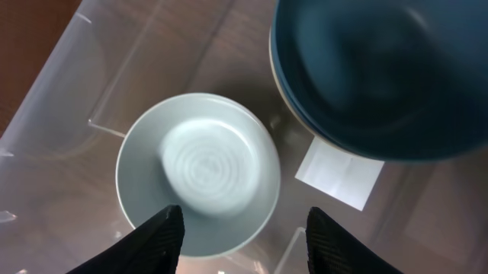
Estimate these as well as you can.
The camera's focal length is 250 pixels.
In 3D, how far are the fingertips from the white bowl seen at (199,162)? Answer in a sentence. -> Measured at the fingertips, my distance to the white bowl seen at (199,162) is 13.8cm.
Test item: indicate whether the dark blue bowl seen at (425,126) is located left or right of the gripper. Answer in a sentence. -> Relative to the gripper, the dark blue bowl seen at (425,126) is on the right.
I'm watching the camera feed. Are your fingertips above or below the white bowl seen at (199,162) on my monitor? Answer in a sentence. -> In the frame, the fingertips are below the white bowl seen at (199,162).
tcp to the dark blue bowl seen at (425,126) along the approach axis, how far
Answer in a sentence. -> Along the tool axis, the dark blue bowl seen at (425,126) sits beyond the tool tip by 11.0cm.
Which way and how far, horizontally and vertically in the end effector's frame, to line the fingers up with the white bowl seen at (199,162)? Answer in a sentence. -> To center the white bowl seen at (199,162) on the tool axis, the gripper moves 4.0cm left and 4.5cm down.
